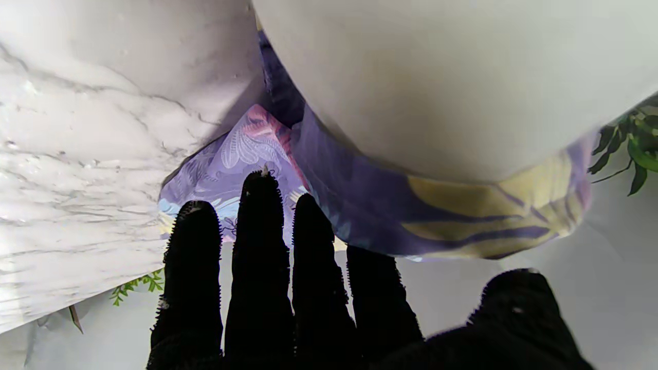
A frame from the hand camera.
Input: Is point column 563, row 306 less than 40 inches out from the lens?
1: No
2: Yes
Output: 2
Input: Is point column 251, row 39 less than 12 inches out from the lens?
1: No
2: Yes
Output: 2
Input: Is the bare marble @ column 77, row 129 less than 10 inches out from the lens?
1: No
2: Yes
Output: 2
Input: Is point column 621, row 294 less than 9 inches out from the lens?
1: Yes
2: No
Output: 2
Input: Is point column 464, row 268 less than 13 inches out from the lens?
1: Yes
2: No
Output: 2
Input: Is point column 125, row 287 less than 10 inches out from the lens?
1: No
2: Yes
Output: 1
Input: So how far away from us is point column 183, row 44 in this picture?
1: 4.9 inches
2: 8.3 inches
3: 2.9 inches
4: 1.7 inches
Output: 1
